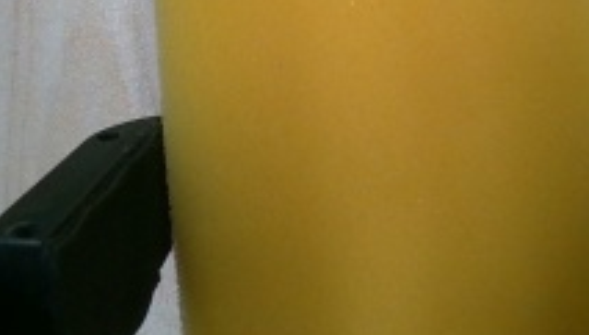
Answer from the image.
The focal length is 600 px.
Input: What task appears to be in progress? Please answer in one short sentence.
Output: The robot appears to be approaching or grasping a large yellow object.
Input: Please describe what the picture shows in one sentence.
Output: The picture shows a close view of a smooth yellow object filling most of the frame, with a black gripper finger at the left and a pale, wood-grained surface behind.
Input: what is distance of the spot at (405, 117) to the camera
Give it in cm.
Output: 7.0
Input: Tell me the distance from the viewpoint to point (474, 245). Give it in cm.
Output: 7.0
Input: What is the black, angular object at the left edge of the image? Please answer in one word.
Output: Gripper
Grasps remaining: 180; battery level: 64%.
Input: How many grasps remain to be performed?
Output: 180 grasps
